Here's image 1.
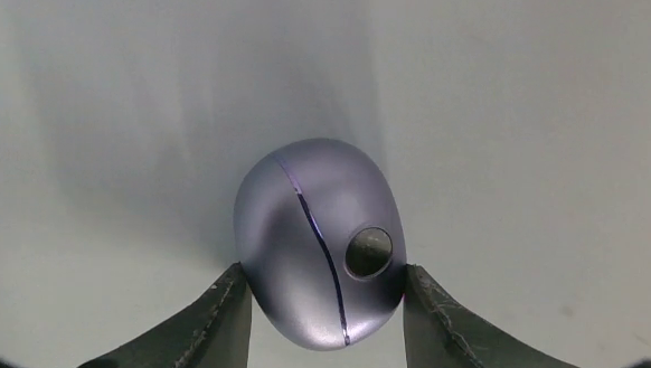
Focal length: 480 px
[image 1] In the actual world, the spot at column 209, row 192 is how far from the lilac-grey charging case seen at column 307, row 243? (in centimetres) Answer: Around 3.9 centimeters, point to point.
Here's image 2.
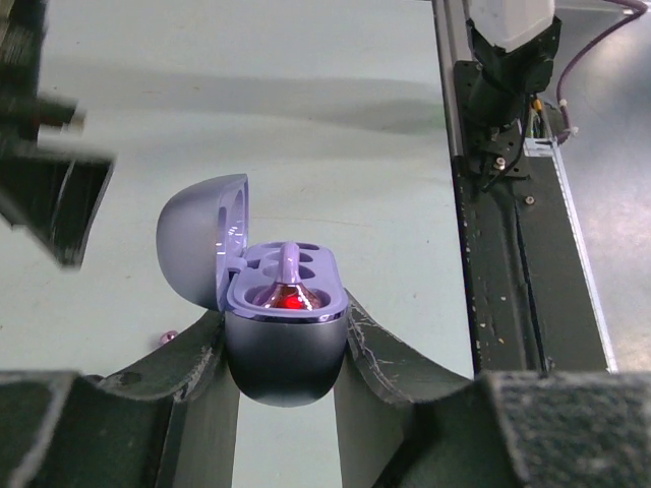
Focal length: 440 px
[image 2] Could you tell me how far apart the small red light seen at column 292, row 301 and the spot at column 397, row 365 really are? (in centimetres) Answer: About 2.5 centimeters apart.
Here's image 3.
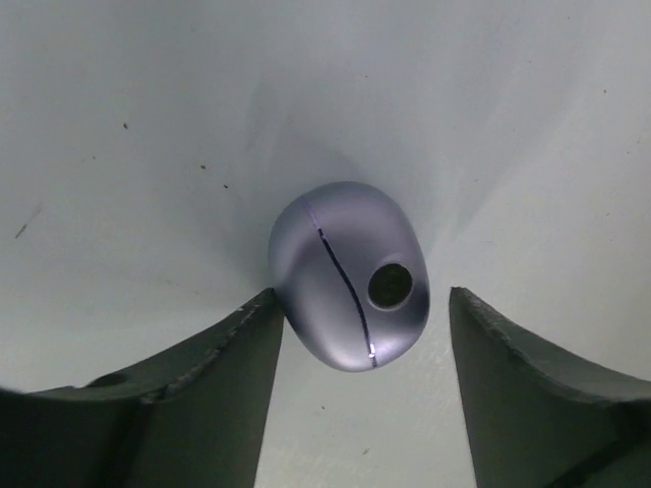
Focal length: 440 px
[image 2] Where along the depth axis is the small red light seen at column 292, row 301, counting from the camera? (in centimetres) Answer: Looks like 9.1 centimeters.
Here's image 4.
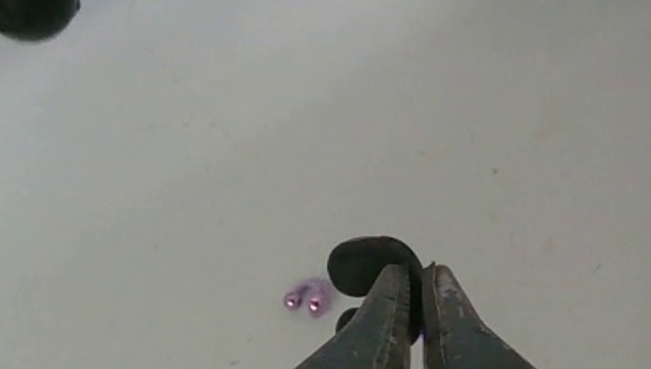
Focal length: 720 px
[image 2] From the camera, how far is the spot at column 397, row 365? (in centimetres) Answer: Looks like 8.1 centimeters.
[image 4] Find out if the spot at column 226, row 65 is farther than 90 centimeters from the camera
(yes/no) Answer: no
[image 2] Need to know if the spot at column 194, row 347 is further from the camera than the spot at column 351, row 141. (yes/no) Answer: no
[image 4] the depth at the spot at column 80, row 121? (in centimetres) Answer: Roughly 54.8 centimeters from the viewpoint.
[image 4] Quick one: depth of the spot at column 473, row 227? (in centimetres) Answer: Maybe 51.9 centimeters.
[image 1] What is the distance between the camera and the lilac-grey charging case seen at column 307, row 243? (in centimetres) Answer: That's 12.0 centimeters.
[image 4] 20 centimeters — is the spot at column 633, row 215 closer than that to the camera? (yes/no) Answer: no
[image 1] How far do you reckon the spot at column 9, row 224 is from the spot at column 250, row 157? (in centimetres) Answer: Approximately 6.6 centimeters.
